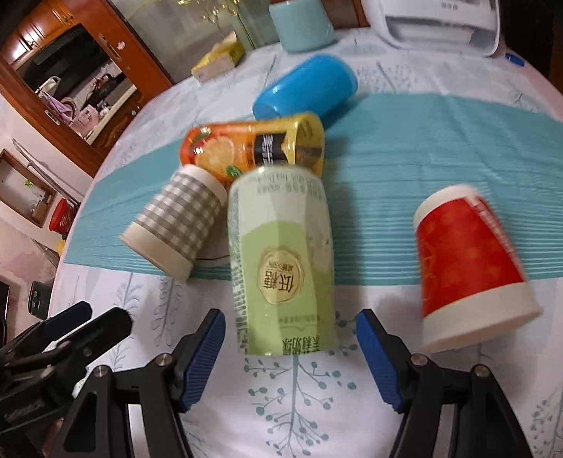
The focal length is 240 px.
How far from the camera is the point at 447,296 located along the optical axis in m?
0.078

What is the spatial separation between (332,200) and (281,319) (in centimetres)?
11.4

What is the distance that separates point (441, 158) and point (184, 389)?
0.236m

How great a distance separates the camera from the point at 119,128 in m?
1.180

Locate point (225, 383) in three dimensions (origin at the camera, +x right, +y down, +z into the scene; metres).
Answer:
(-0.043, 0.113, 0.143)

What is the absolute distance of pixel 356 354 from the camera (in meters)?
0.125

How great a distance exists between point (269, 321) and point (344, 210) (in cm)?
11.0

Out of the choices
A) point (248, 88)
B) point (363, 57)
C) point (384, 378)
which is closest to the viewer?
point (384, 378)

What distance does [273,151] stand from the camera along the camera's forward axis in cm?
15.9

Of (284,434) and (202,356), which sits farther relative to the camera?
(284,434)

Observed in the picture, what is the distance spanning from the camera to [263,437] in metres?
0.114

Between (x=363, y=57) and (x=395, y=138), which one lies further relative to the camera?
(x=363, y=57)

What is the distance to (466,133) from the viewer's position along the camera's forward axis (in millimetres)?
168

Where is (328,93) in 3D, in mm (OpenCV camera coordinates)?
(45, -137, 204)

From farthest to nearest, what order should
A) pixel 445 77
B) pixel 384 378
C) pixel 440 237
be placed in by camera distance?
pixel 445 77 → pixel 440 237 → pixel 384 378

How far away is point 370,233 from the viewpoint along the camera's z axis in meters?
0.160

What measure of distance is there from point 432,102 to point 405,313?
0.236 meters

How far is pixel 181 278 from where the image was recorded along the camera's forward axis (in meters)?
0.171

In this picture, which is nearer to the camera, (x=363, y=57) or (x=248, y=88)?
(x=363, y=57)

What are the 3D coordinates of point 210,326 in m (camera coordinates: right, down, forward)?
(-0.033, 0.044, 0.098)

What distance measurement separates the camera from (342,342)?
5.21 inches

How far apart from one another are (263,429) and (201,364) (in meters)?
0.091

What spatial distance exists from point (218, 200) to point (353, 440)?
0.208 m
